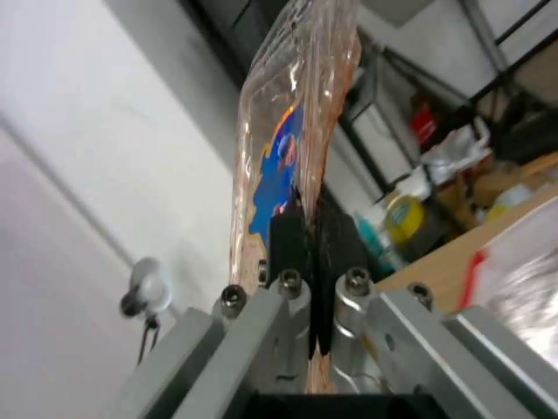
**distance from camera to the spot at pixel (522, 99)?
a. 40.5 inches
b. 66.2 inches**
b

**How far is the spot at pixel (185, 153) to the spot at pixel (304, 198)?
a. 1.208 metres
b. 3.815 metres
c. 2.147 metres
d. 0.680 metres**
d

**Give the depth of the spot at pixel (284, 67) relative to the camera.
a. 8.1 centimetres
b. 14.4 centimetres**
b

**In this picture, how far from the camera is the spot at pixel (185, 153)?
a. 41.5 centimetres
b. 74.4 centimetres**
b

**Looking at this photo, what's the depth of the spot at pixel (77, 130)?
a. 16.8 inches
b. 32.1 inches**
b

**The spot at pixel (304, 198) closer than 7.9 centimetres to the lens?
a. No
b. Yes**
a

